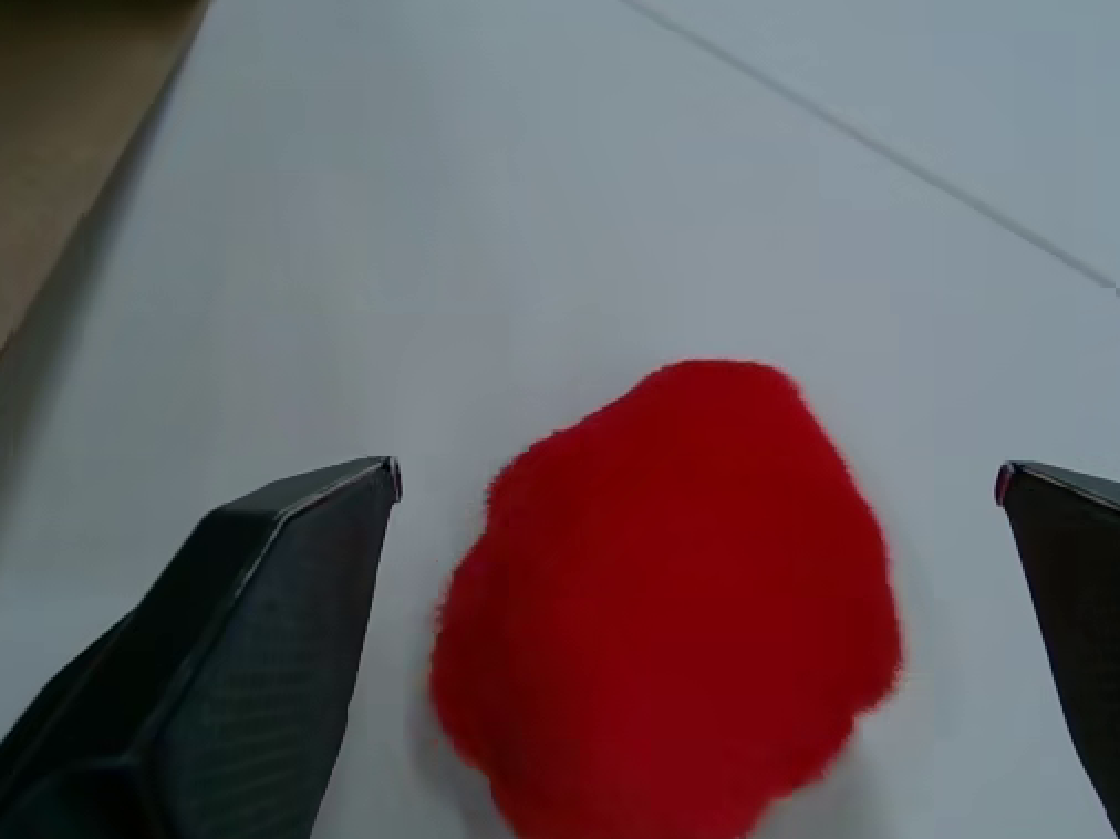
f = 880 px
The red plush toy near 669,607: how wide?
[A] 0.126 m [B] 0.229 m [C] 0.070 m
[C]
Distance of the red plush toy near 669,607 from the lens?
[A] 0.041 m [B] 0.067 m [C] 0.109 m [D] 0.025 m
[C]
